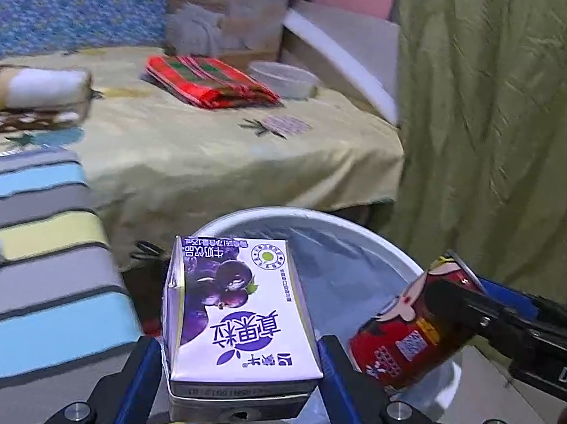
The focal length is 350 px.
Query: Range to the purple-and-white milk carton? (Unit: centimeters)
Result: It's 10.9 centimeters away.
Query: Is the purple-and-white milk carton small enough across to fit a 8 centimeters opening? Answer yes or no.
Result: Yes.
